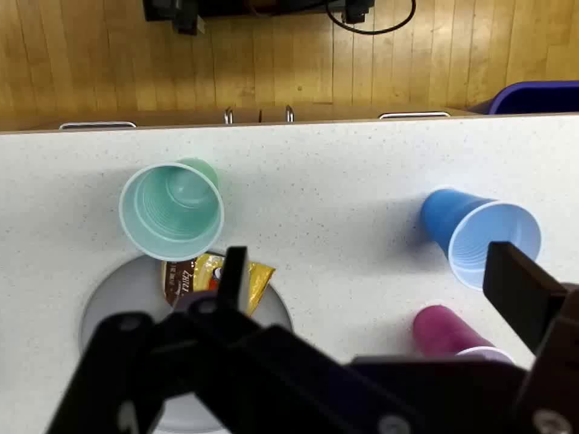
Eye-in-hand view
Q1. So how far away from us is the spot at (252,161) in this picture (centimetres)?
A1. 49.9

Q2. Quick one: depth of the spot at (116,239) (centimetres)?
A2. 51.7

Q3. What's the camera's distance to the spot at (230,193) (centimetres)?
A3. 50.9

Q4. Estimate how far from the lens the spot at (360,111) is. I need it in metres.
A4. 1.351

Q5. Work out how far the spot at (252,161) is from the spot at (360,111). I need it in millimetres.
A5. 929

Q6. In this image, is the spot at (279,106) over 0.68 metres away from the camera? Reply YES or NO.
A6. YES

